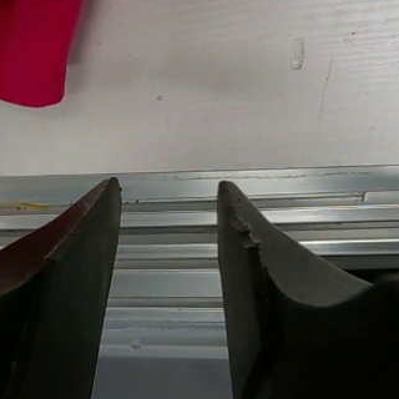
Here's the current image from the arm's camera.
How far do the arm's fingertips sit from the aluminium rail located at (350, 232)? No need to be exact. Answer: 6 inches
